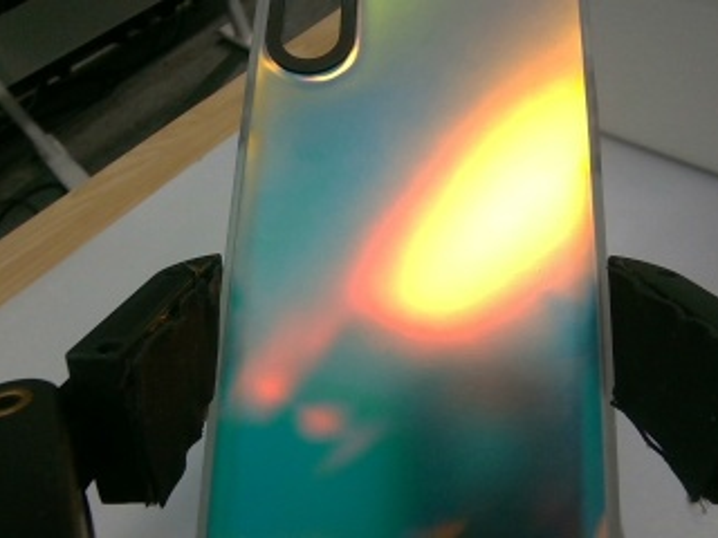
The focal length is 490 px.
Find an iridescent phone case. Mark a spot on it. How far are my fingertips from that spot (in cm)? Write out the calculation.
Where the fingertips would meet: pixel (407, 302), depth ≈ 11.4 cm
Iridescent phone case: pixel (409, 422), depth ≈ 8.1 cm
Ahead = object depth − fingertip depth = 8.1 − 11.4 = -3.3 cm
Right of the fingertips ≈ -0.2 cm
Down from the fingertips ≈ 1.8 cm
Distance = √(ahead² + right² + down²) = √((-3.3)² + (-0.2)² + 1.8²) = 3.8 cm
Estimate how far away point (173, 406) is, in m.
0.075
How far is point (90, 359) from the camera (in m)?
0.063
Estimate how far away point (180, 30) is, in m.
1.916
